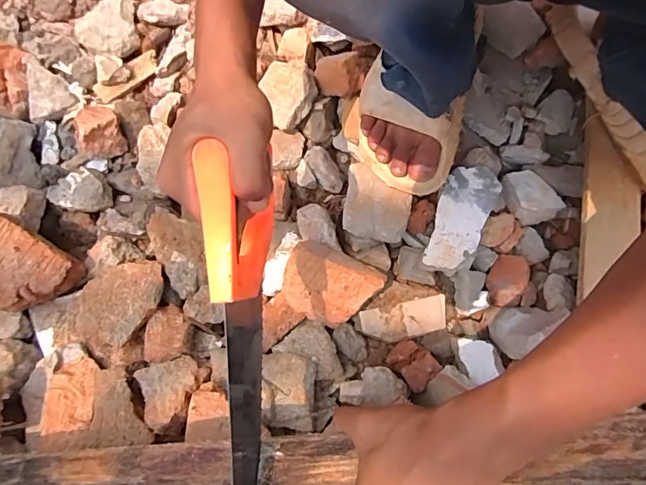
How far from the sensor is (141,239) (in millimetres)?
527

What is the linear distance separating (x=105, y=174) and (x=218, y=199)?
12.91 inches

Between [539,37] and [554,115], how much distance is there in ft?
0.37

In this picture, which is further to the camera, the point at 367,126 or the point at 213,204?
the point at 367,126

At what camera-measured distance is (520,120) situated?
0.56 m

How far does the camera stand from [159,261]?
1.613ft

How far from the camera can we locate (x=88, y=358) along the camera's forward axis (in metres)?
0.48

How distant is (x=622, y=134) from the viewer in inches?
19.06

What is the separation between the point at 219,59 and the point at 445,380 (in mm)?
367

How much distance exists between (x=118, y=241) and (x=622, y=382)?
1.578 ft

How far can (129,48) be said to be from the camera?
0.58m

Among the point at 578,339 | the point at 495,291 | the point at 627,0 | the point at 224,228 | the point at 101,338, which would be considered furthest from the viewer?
the point at 495,291

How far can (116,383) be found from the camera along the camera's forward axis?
0.45 m

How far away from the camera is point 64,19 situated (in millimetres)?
605

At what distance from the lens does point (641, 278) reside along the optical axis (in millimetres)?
215

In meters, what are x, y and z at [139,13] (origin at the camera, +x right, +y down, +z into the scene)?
(-0.238, -0.297, 0.598)

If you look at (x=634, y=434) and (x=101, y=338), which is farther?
(x=101, y=338)

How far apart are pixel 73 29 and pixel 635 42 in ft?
2.14

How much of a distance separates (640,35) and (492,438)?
0.41m

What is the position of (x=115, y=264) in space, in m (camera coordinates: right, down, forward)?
(-0.230, 0.025, 0.498)

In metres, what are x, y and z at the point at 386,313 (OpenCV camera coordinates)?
(0.073, 0.082, 0.497)

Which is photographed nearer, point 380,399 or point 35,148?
point 380,399

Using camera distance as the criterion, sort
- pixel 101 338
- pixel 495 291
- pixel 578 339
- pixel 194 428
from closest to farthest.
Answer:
pixel 578 339 → pixel 194 428 → pixel 101 338 → pixel 495 291
